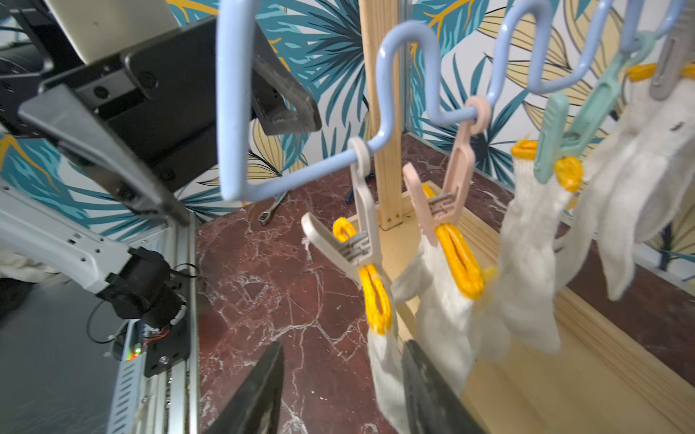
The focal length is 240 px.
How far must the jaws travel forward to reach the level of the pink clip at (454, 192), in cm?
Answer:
Around 5.0 cm forward.
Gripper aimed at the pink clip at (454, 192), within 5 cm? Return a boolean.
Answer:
false
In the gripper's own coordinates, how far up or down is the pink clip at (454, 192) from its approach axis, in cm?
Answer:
You'd move 4.3 cm up.
